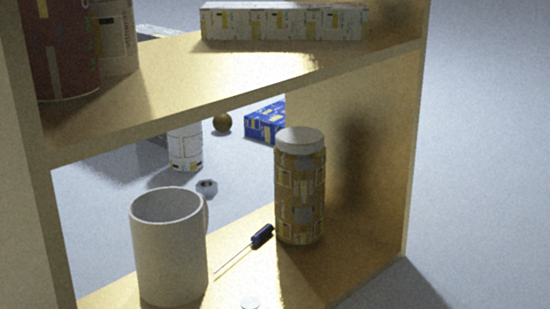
the nut near (207, 188) depth: 0.89 m
true distance the can near (55, 14) to the nut near (207, 188): 0.52 m
depth separation the box near (285, 21) to the spot at pixel (218, 267): 0.11 m
3D dist the spot at pixel (389, 107) to the box near (285, 21): 0.17 m
3D dist the coin near (250, 303) to the spot at pixel (292, 75): 0.29 m
the spot at pixel (62, 210) depth estimate: 0.86 m
